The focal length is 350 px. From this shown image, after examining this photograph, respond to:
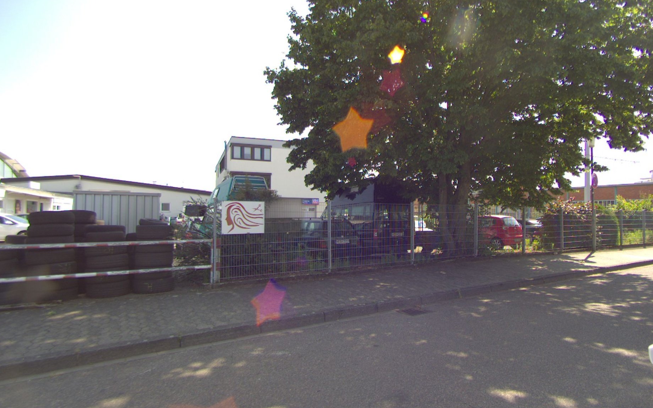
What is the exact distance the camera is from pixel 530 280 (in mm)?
8035

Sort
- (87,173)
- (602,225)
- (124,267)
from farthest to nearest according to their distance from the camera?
(87,173) > (602,225) > (124,267)

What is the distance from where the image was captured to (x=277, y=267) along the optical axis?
756 centimetres

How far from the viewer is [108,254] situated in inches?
229

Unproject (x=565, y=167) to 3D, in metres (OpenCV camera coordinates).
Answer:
(8.67, -1.26, 12.73)

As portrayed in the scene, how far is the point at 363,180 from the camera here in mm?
9921

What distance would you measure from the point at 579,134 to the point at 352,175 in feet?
24.8

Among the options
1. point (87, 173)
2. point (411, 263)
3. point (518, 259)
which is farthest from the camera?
point (87, 173)

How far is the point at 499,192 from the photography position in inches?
504

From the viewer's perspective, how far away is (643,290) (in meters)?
6.85

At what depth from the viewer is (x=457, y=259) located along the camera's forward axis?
982cm

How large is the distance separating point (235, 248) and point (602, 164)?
1121 centimetres

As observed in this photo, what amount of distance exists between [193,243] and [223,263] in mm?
682

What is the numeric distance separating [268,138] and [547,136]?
3713 centimetres

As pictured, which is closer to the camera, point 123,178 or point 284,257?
point 284,257

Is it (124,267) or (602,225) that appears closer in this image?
(124,267)

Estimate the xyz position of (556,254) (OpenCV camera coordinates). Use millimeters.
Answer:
(7572, 1598, 11491)

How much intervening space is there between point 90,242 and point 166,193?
3882 centimetres

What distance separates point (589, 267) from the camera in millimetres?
9661

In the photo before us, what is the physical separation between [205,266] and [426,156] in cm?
623

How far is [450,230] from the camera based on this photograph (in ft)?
38.8

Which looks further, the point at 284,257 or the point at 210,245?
the point at 284,257

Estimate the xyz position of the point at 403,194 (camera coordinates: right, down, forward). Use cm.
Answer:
(245, -28, 1112)
